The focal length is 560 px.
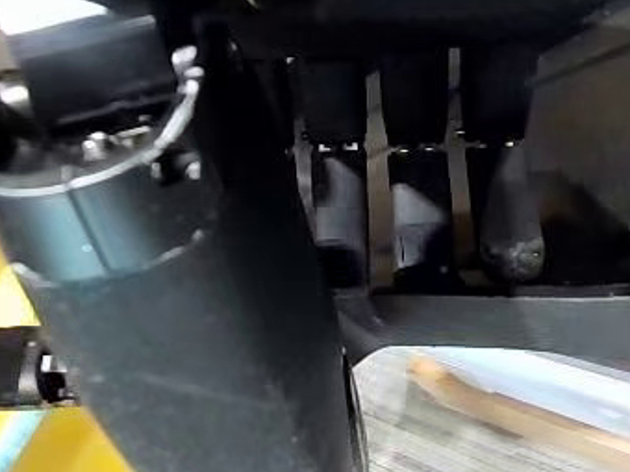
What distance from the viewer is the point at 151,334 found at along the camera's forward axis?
6.2 centimetres

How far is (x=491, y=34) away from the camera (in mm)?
80

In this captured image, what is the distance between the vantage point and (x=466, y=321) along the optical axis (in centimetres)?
11.2

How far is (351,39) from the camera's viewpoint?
0.09 meters

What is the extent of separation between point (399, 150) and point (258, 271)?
6.4 centimetres

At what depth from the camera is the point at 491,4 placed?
6.3 centimetres

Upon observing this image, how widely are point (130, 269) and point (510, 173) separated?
8.3cm

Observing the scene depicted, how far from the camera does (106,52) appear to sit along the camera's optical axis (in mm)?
58

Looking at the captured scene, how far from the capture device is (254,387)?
0.07 m

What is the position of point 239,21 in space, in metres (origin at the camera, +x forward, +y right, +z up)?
(0.070, -0.010, 0.027)

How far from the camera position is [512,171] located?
113mm

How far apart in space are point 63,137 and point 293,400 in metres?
0.04

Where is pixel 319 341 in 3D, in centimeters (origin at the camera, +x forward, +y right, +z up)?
(7.7, 0.1, -1.4)

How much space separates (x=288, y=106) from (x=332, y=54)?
0.086 feet

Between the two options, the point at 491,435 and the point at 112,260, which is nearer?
the point at 112,260

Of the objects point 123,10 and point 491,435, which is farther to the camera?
point 491,435

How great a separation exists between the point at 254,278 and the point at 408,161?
0.06 meters

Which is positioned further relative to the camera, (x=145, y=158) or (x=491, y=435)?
(x=491, y=435)

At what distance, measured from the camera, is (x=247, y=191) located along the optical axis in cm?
6.0

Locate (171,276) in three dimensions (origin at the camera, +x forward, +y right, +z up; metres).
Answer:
(0.057, -0.014, -0.004)

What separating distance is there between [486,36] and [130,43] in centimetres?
5.3
